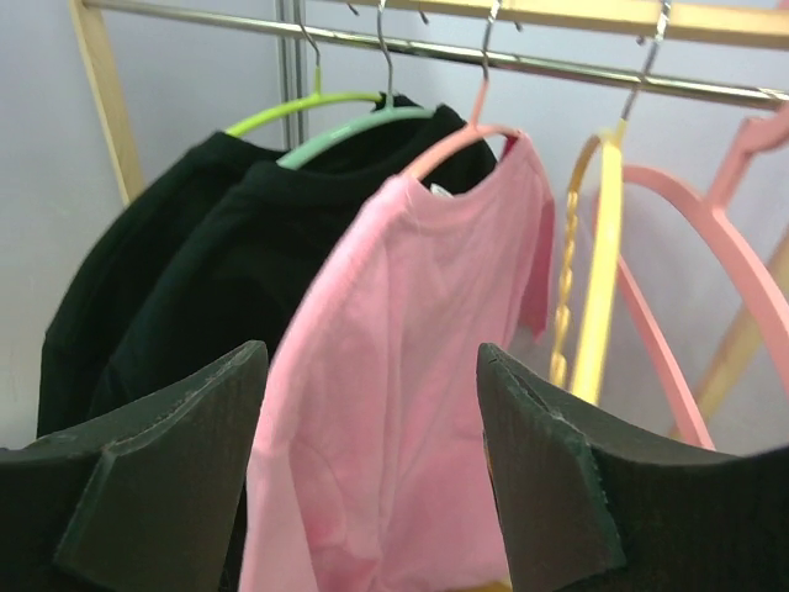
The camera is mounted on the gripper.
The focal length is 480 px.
Q1. gap between jaw tips and the pink t-shirt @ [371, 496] (millimetres)? Reply in plain English.
A1. It measures 216mm.

